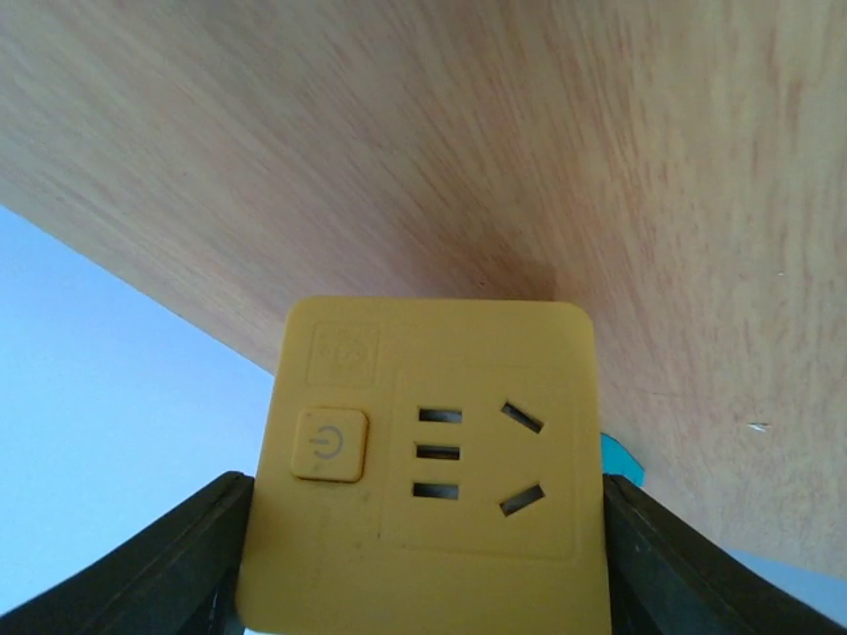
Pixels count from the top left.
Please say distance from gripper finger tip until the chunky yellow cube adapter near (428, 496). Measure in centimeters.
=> roughly 1.1 centimeters
